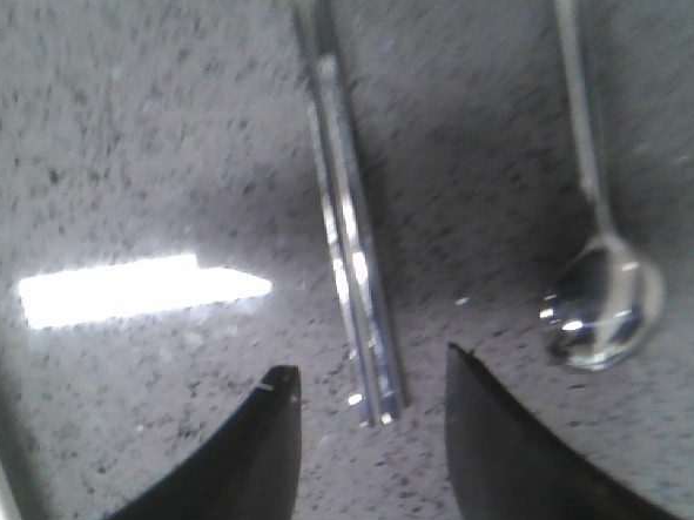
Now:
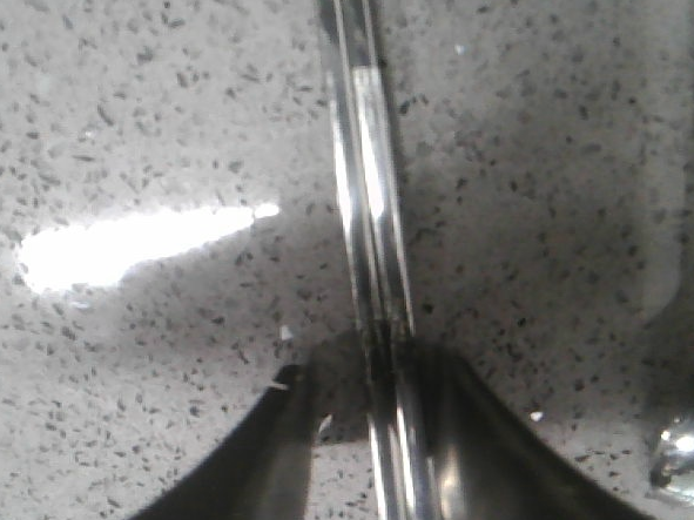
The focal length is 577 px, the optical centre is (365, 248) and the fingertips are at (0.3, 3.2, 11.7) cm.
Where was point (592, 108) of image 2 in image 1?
[476, 81]
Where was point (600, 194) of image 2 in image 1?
[488, 139]
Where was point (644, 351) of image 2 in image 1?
[531, 250]
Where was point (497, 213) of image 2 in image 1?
[420, 153]
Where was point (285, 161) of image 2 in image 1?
[276, 120]
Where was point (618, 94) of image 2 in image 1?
[492, 71]
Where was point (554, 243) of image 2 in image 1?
[461, 174]
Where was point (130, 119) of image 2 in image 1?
[174, 92]
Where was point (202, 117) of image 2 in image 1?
[221, 91]
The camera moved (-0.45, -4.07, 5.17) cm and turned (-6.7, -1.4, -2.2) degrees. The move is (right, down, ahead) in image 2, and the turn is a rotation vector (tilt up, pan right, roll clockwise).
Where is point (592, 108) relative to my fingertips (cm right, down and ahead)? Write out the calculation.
Same point in image 1: (476, 81)
Lens distortion: small
Corrected for the turn = (476, 81) rotated by (6.7, 1.4, 2.2) degrees = (504, 9)
Parallax in y = 9 - 108 = -99 px
Pixels from centre = 9 - 248 = -239 px
Depth = (focal length * move down - pixels from centre * move ahead) / parallax = (577 * (-4.07) - (-239) * 5.17) / (-99) = (-2348.39 - (-1235.63)) / (-99) = -1112.76 / (-99) = 11.2 cm
Right of the camera = (x - centre x) * depth / focal length = (592 - 365) * 11.2 / 577 = 4.4 cm
Down from the camera = (y - centre y) * depth / focal length = (108 - 248) * 11.2 / 577 = -2.7 cm
Offset = (right, down, depth) - fingertips = (4.4, -2.7, 11.2) - (0.3, 3.2, 11.7) = (4.1, -5.9, -0.5) cm
Between the fingers? no
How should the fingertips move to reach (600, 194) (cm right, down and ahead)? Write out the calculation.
Same point in image 1: (488, 139)
Lens distortion: small
Corrected for the turn = (488, 139) rotated by (6.7, 1.4, 2.2) degrees = (512, 72)
Parallax in y = 72 - 194 = -122 px
Pixels from centre = 72 - 248 = -176 px
Depth = (focal length * move down - pixels from centre * move ahead) / parallax = (577 * (-4.07) - (-176) * 5.17) / (-122) = (-2348.39 - (-909.92)) / (-122) = -1438.47 / (-122) = 11.8 cm
Right of the camera = (x - centre x) * depth / focal length = (600 - 365) * 11.8 / 577 = 4.8 cm
Down from the camera = (y - centre y) * depth / focal length = (194 - 248) * 11.8 / 577 = -1.1 cm
Offset = (right, down, depth) - fingertips = (4.8, -1.1, 11.8) - (0.3, 3.2, 11.7) = (4.5, -4.3, 0.1) cm
Between the fingers? no
